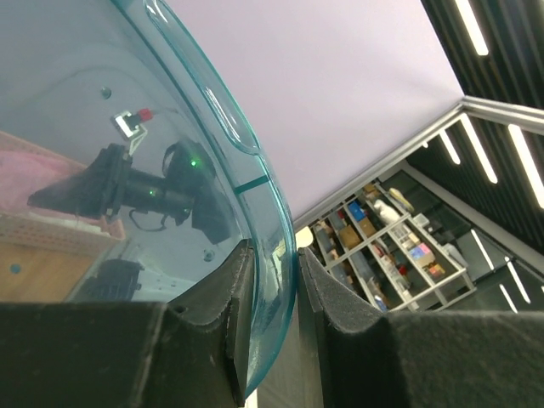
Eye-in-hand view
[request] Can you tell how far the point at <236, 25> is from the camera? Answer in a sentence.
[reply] I'd say 68.2 centimetres.
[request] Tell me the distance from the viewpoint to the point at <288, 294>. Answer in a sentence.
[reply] The camera is 13.2 centimetres from the point at <288, 294>.
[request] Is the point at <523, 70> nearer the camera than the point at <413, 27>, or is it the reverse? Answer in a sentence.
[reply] The point at <413, 27> sits closer.
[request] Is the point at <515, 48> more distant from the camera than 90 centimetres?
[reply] Yes
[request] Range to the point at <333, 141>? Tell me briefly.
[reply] Maybe 81.2 centimetres.
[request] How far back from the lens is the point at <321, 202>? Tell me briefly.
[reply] Close to 85.5 centimetres.
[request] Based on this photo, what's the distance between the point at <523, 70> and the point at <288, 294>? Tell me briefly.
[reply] Roughly 306.3 centimetres.
